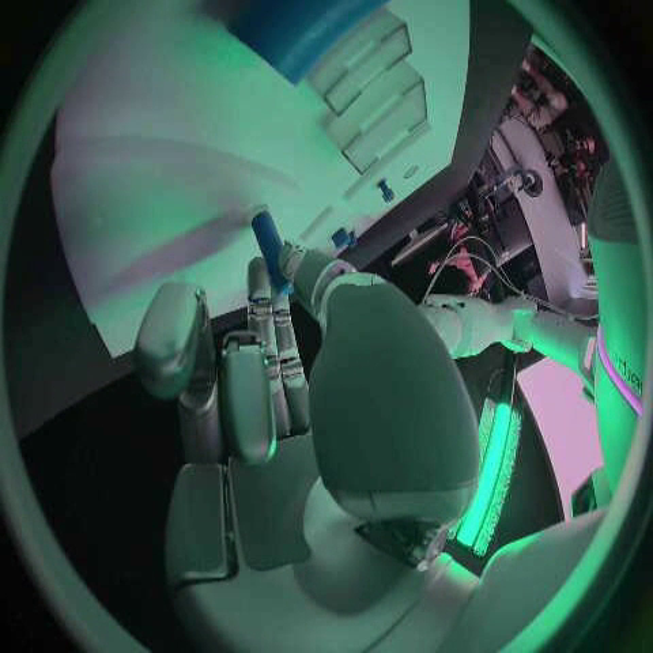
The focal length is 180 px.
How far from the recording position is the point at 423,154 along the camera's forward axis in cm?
16.3

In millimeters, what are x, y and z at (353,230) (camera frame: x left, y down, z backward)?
(-50, -121, -271)

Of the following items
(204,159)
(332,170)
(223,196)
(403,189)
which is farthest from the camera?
(403,189)

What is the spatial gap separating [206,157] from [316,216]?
13.5 cm

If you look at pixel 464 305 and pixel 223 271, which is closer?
pixel 223 271

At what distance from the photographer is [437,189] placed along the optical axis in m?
0.318

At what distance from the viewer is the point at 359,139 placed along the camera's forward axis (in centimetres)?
9.3

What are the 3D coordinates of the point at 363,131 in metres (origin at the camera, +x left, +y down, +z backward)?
(-0.027, -0.100, -0.090)

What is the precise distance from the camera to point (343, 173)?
0.478 ft

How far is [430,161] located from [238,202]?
0.250 meters

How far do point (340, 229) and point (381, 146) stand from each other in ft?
0.443

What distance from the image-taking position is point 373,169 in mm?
157

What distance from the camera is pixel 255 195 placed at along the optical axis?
0.372 ft

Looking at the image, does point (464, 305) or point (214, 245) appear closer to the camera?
point (214, 245)

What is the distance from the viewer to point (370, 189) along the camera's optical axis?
184 mm

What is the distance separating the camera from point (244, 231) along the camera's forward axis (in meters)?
0.140

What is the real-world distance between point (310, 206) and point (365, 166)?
0.207 feet

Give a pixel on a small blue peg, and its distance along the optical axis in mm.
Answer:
(267, 244), 127 mm
